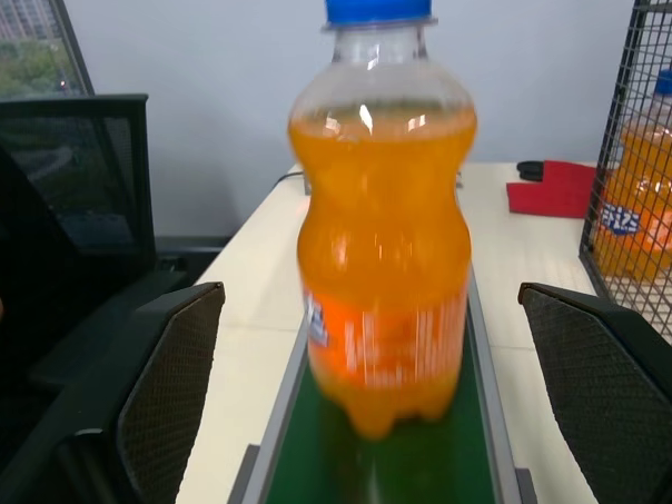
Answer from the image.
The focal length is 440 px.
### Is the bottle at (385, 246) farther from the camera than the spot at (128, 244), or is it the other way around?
spot at (128, 244)

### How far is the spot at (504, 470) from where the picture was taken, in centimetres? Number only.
15.7

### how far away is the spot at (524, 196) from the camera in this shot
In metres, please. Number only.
0.513

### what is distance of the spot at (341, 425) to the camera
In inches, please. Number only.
6.9

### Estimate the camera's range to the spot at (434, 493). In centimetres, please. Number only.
15.1

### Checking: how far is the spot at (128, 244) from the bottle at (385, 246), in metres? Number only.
0.783

